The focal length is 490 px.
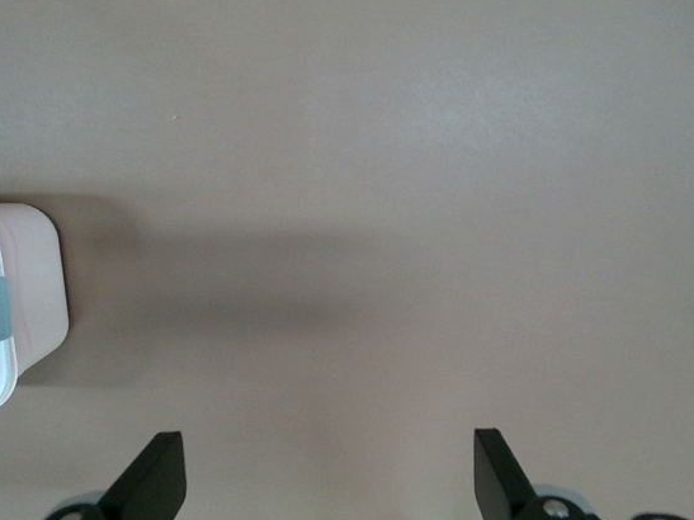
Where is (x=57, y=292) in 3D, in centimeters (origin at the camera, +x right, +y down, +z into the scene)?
(-35.7, 4.0, 61.3)

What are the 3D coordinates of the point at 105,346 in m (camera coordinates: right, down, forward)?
(-0.320, 0.116, 0.659)

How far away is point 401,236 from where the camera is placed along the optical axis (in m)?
0.591

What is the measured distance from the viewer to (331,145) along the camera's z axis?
0.576m

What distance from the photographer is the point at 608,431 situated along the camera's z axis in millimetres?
618

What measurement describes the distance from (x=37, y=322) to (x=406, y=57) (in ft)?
1.689

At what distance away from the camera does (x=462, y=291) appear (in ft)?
1.960

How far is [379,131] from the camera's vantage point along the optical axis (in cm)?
56.7

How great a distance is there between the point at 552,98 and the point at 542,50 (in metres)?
0.053

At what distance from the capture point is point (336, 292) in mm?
613

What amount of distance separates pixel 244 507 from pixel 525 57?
2.256ft

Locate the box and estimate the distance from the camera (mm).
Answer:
(4, 310), 491 mm

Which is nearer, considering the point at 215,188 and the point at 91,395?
the point at 215,188

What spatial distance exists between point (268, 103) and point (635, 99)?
1.358 feet

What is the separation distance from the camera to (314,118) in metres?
0.572

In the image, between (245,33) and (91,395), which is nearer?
(245,33)

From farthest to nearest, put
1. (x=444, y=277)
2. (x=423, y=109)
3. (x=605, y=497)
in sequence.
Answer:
(x=605, y=497), (x=444, y=277), (x=423, y=109)

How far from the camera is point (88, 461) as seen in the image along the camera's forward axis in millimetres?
701
